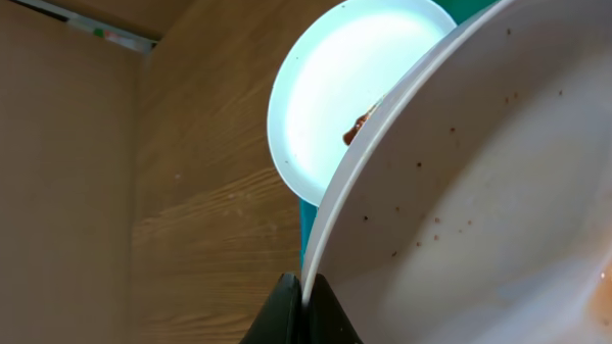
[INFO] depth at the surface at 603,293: 15cm
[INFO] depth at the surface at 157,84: 67cm
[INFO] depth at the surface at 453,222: 12cm
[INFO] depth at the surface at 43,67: 62cm
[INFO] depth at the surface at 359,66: 30cm
